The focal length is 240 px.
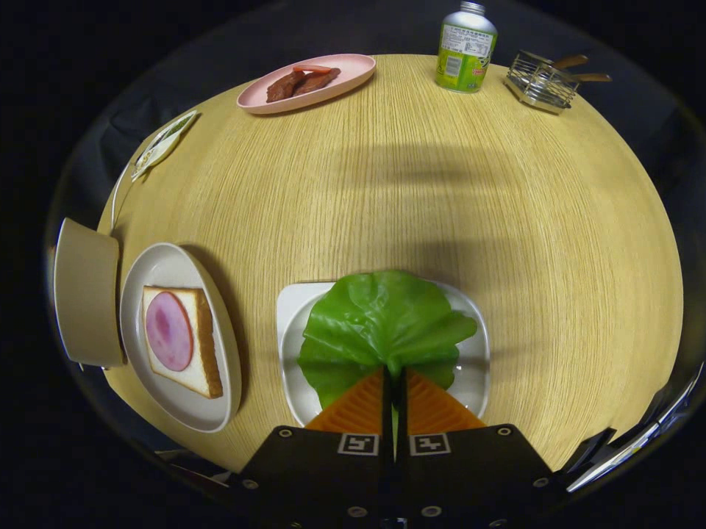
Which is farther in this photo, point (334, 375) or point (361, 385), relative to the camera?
point (334, 375)

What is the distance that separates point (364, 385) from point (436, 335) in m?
0.05

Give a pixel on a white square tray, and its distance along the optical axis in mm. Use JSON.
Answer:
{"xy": [472, 366], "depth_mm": 131}

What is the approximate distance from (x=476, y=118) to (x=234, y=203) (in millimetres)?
271

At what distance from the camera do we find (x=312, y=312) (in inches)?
5.95

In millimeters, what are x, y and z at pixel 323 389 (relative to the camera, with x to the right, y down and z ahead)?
(-22, 90, 135)

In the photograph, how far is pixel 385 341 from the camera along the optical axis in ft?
0.44

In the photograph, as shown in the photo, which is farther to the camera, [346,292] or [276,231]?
[276,231]

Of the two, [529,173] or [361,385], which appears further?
[529,173]

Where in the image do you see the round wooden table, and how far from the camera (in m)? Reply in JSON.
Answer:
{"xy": [434, 184], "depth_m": 0.175}

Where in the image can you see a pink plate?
(346, 70)

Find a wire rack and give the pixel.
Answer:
(540, 81)

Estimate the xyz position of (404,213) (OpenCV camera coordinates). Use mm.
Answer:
(37, -44, 173)

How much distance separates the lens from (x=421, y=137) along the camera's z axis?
19.3 cm

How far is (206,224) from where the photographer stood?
21.1cm

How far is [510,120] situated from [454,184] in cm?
15.3

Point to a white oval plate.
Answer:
(169,268)

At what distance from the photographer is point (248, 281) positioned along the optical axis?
0.18m

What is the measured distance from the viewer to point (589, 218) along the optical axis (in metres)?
0.14

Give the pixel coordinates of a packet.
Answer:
(162,143)

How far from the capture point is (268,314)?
0.17m

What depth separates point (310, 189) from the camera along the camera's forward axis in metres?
0.20

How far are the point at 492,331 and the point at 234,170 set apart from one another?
0.980 feet
